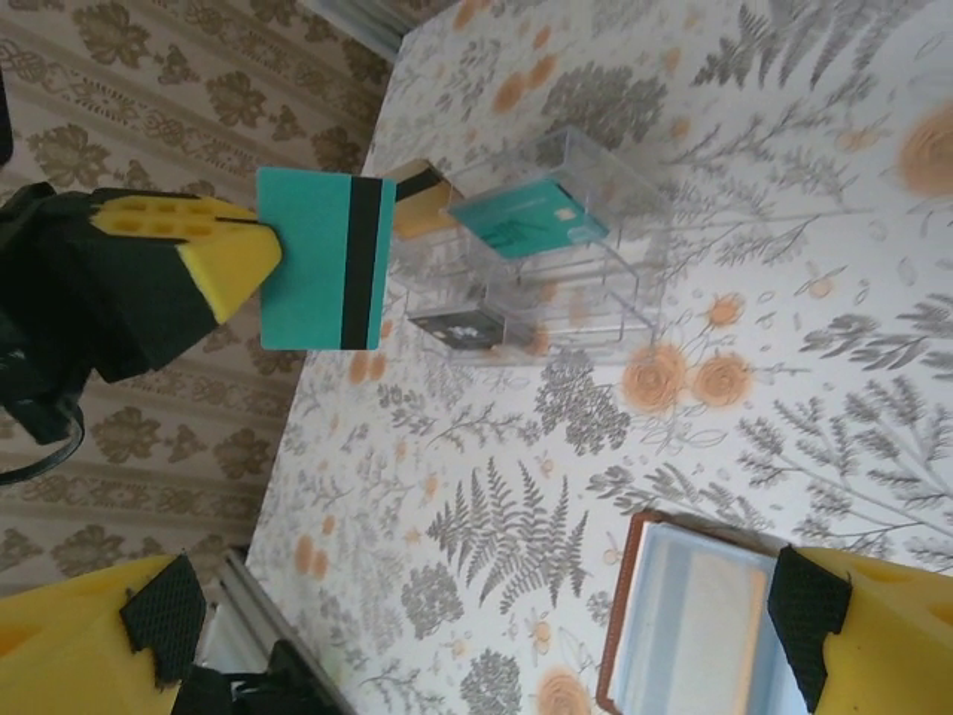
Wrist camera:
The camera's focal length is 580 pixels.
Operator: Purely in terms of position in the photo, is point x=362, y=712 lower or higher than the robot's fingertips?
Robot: lower
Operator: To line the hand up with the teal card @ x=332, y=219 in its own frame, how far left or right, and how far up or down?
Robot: left 6.1 centimetres, then up 2.2 centimetres
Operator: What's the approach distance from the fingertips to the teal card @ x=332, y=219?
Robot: approximately 17.2 centimetres
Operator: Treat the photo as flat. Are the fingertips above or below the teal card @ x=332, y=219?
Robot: below
